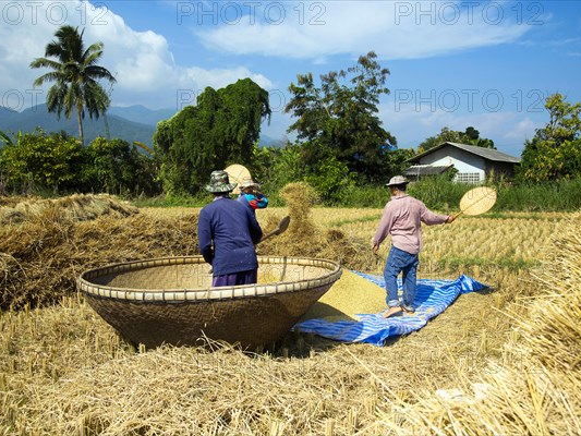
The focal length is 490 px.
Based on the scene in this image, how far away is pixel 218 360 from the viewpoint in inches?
127

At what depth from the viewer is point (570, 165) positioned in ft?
84.2

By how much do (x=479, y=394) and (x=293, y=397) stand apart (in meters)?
1.28

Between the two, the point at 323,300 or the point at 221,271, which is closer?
the point at 221,271

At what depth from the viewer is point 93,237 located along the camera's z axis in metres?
6.10

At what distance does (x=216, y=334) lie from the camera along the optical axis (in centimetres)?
344

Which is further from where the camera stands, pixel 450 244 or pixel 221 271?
pixel 450 244

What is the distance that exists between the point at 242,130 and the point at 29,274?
19.3 meters

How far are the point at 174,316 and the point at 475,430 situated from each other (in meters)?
2.22

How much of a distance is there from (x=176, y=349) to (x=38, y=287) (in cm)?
272

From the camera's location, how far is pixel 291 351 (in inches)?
161

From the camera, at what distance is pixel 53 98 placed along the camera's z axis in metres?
30.6

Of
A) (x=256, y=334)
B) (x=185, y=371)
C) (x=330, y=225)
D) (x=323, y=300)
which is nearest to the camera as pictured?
(x=185, y=371)

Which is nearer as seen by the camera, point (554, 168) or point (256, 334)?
point (256, 334)

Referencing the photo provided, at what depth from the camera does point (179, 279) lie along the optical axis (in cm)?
510

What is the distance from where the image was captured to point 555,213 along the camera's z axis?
15.0 metres

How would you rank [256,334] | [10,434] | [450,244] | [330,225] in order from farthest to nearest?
1. [330,225]
2. [450,244]
3. [256,334]
4. [10,434]

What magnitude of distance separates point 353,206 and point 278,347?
1729 centimetres

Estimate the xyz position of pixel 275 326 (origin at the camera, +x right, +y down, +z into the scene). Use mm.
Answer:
(-112, 797, 3632)

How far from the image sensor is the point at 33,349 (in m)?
3.82

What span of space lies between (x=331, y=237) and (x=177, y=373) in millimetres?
5238

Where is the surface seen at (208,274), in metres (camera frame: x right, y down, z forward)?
(-0.85, 0.58, 5.14)

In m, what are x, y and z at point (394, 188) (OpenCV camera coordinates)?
(1.09, -0.32, 5.22)
